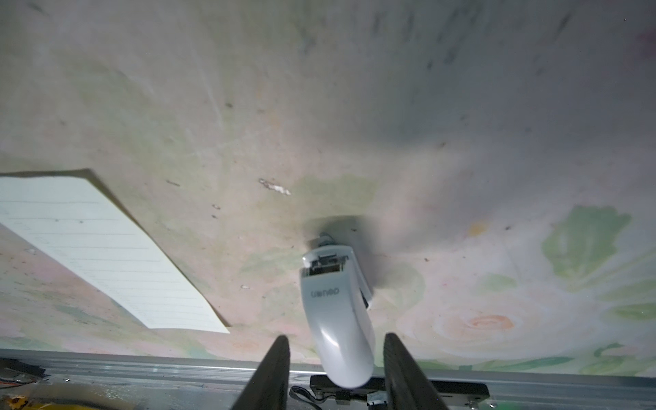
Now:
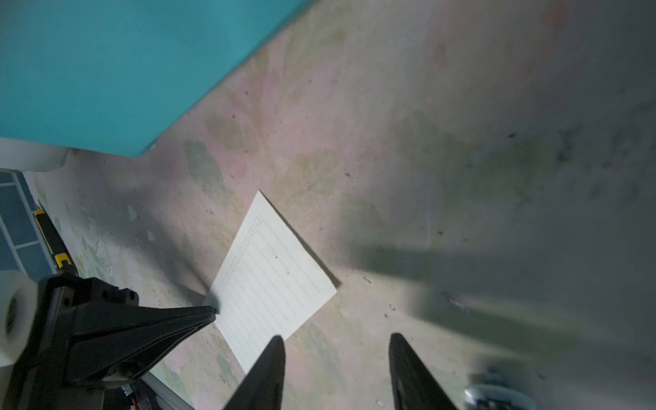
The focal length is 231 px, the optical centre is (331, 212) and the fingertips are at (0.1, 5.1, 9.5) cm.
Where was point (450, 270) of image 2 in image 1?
[256, 152]
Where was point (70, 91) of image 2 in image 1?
out of view
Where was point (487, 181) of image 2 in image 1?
[261, 19]
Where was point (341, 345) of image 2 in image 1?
[185, 256]
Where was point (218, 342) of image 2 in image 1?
[42, 295]
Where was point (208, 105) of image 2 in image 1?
out of view
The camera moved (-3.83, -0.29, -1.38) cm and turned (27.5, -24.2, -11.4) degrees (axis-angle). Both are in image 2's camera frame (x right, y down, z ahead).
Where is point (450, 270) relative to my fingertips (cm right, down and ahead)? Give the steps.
Same point in image 1: (256, 152)
Lens distortion: small
With the camera's turn undone = (256, 152) rotated by (-27.5, 24.2, 11.4) degrees = (359, 263)
Shift in x = 359 − 450 = -91 px
Pixels from centre = 359 − 331 = 28 px
Depth = (focal length × move right − pixels from centre × move ahead) ÷ shift = (231 × (-3.83) − 28 × (-1.38)) ÷ (-91) = (-884.73 − (-38.64)) ÷ (-91) = -846.09 ÷ (-91) = 9.3 cm
Right of the camera = (x − centre x) × depth ÷ focal length = (450 − 331) × 9.3 ÷ 231 = 4.8 cm
Down from the camera = (y − centre y) × depth ÷ focal length = (270 − 212) × 9.3 ÷ 231 = 2.3 cm
From the fingertips = (right, down, depth) − fingertips = (4.8, 2.3, 9.3) − (0.1, 5.1, 9.5) = (4.7, -2.8, -0.2) cm
Is that point where the fingertips would close? no
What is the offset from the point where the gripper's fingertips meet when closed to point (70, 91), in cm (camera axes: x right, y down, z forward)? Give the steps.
Same point in image 1: out of view, so can't triangulate
Depth ≈ 8.1 cm
Right of the camera ≈ -9.1 cm
Down from the camera ≈ -4.0 cm
From the fingertips = (right, down, depth) − fingertips = (-9.1, -4.0, 8.1) − (0.1, 5.1, 9.5) = (-9.2, -9.1, -1.4) cm
Is that point where the fingertips would close? no
